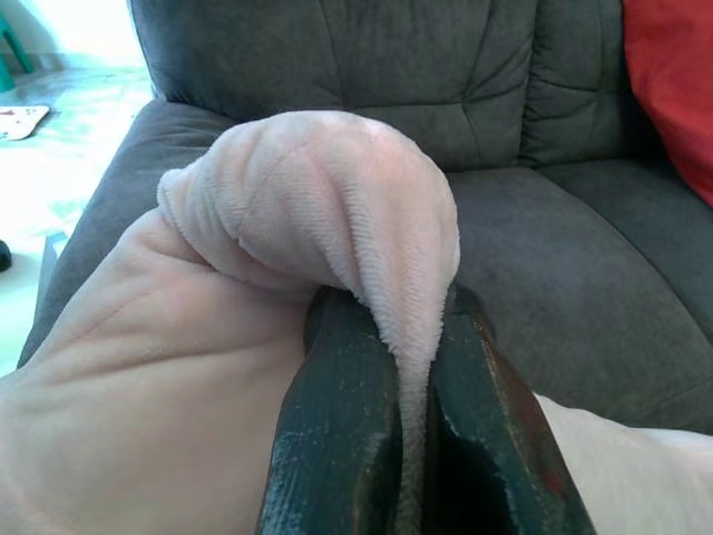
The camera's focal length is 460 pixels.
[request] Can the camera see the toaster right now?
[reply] no
